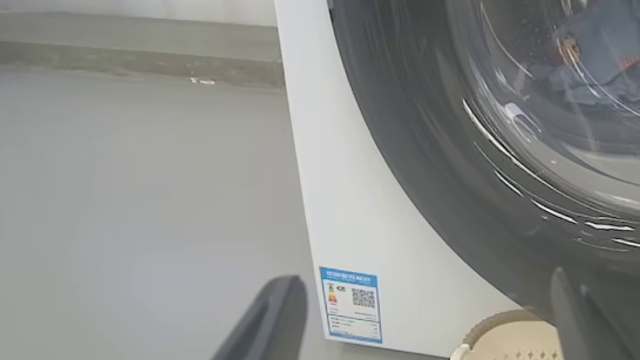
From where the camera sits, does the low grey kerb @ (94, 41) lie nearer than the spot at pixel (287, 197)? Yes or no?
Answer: no
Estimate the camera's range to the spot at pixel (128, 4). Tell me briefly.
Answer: Somewhere near 66.0 inches.
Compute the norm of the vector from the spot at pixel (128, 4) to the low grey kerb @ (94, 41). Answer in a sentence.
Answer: They're about 6.0 inches apart.
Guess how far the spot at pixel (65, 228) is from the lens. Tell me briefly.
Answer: Looks like 41.6 inches.
